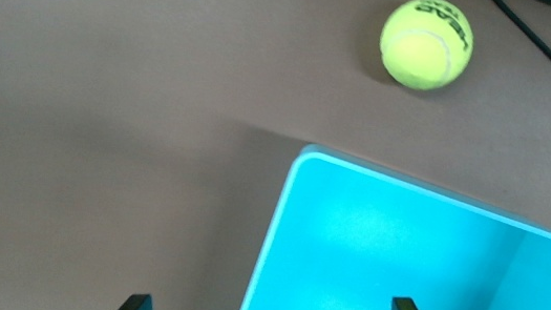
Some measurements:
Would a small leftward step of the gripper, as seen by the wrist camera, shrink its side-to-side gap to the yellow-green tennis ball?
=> no
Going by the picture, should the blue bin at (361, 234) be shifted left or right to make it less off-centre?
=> left
